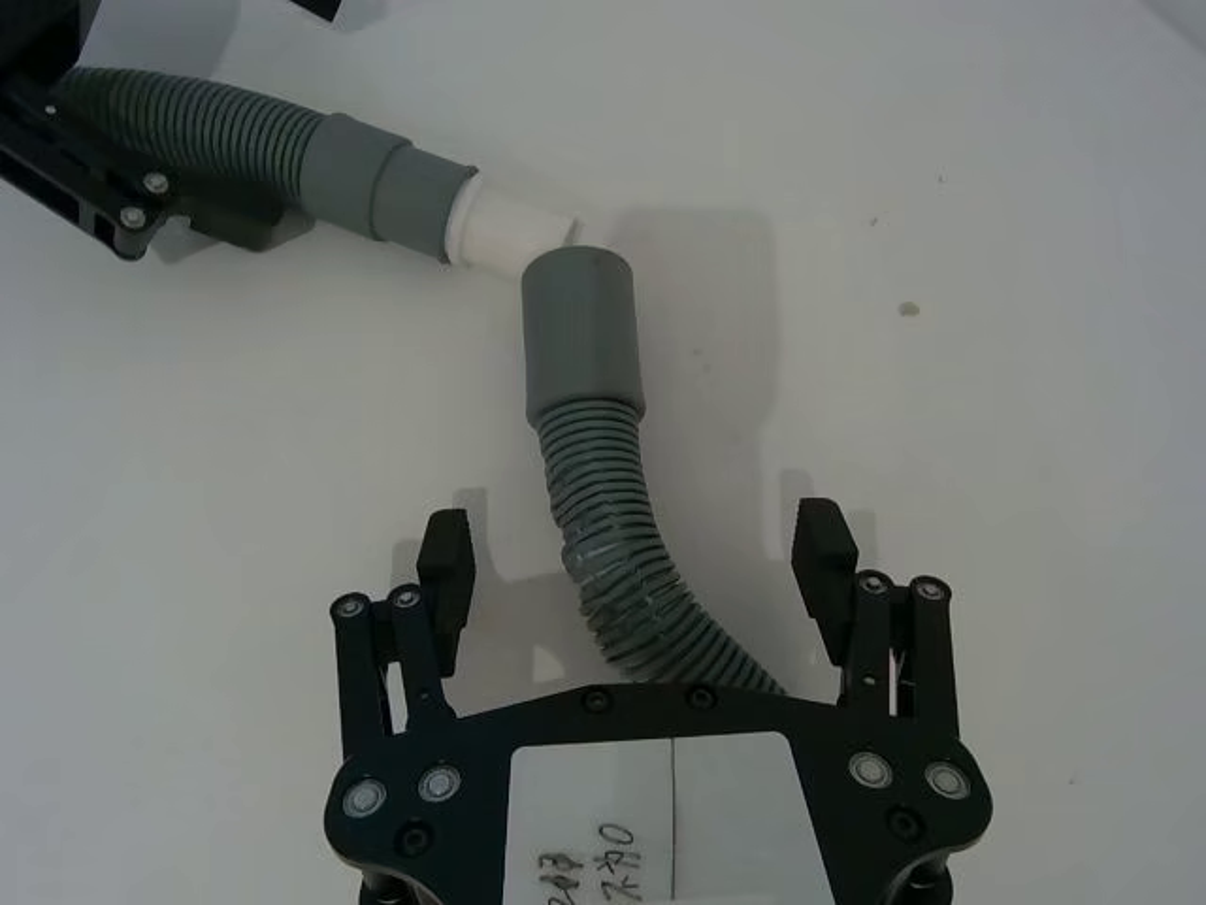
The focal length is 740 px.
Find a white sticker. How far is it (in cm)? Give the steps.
Location: (669, 821)
Endpoints: (509, 819), (809, 819)
Size in the image = 809 - 509 = 300 px
Real size ~ 4.0 cm
Distance from the camera = focal length * real size / size in the image = 740 * 4.0 / 300 = 9.9 cm
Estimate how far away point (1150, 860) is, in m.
0.139
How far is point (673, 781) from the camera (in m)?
0.102
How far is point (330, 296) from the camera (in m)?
0.172
